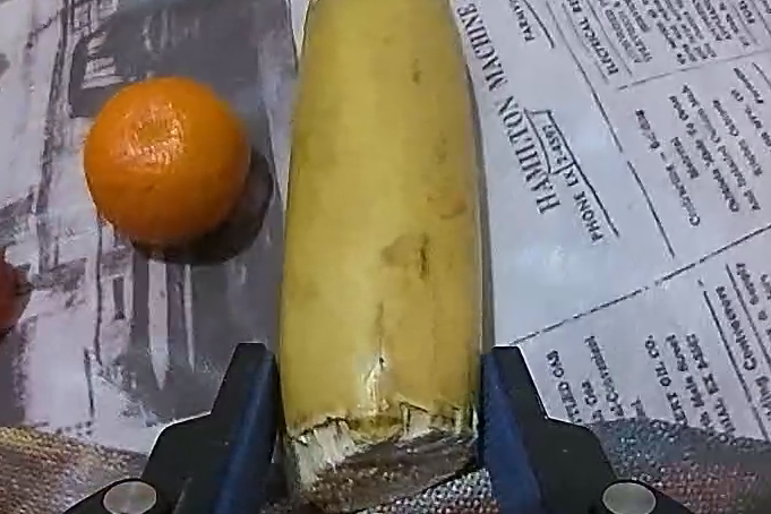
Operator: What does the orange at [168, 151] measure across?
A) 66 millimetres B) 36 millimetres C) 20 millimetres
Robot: B
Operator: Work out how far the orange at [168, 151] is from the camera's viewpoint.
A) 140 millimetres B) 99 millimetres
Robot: A
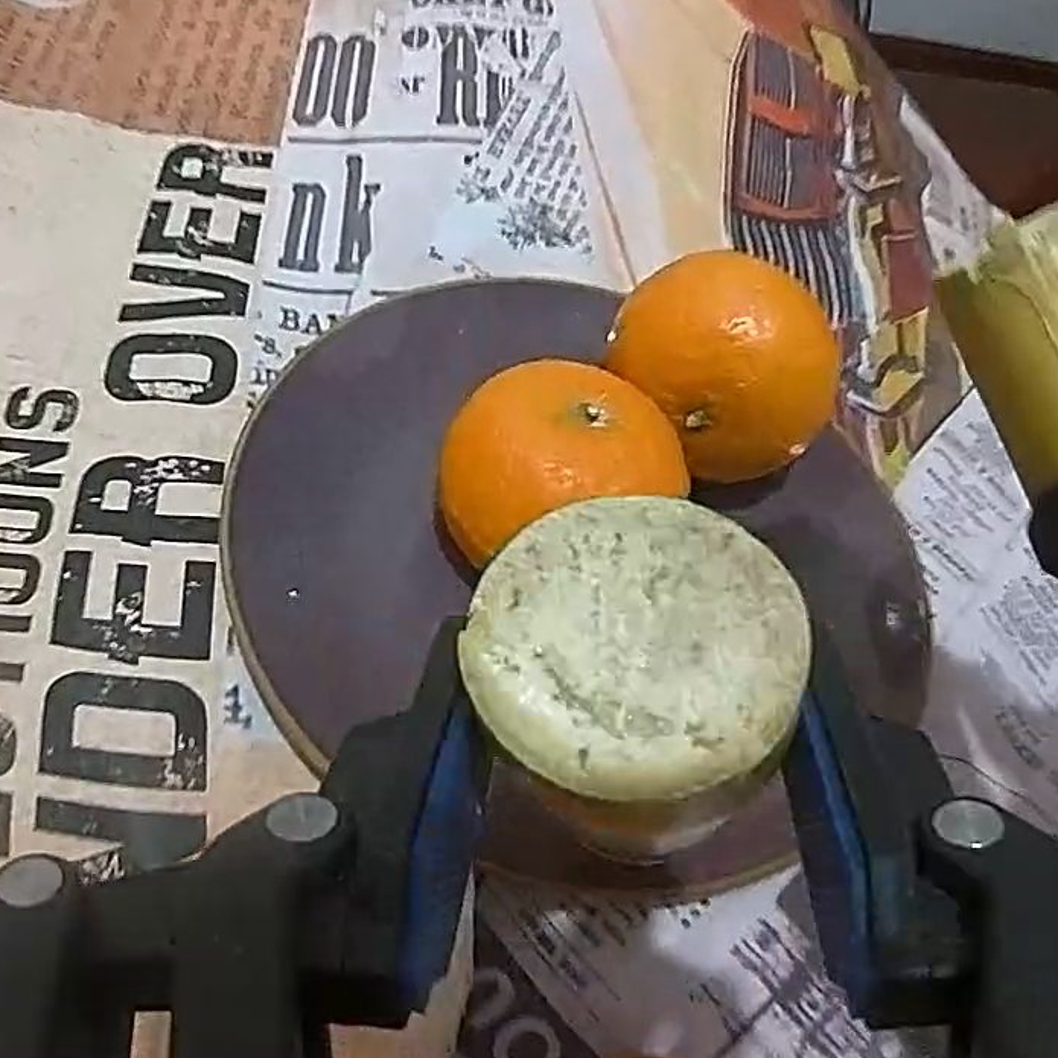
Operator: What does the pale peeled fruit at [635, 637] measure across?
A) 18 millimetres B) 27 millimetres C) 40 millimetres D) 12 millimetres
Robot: C
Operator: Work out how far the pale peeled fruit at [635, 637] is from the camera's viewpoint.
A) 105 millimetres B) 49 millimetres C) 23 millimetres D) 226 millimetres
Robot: A
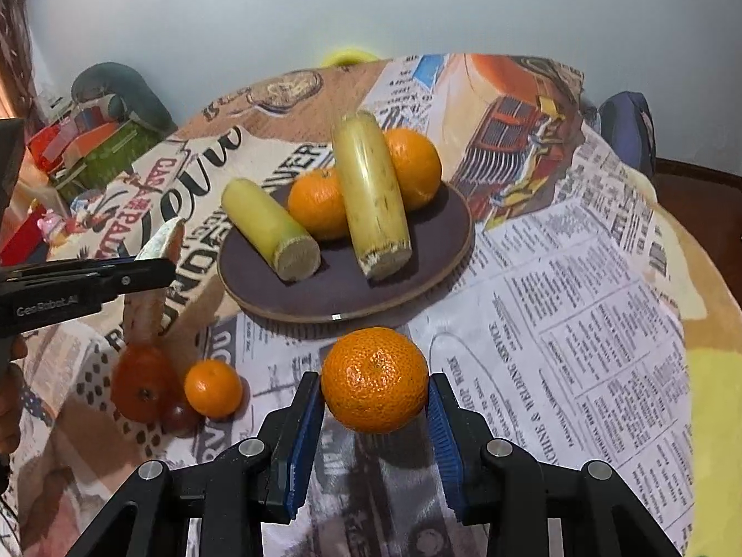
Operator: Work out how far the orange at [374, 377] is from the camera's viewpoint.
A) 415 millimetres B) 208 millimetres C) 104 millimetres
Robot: C
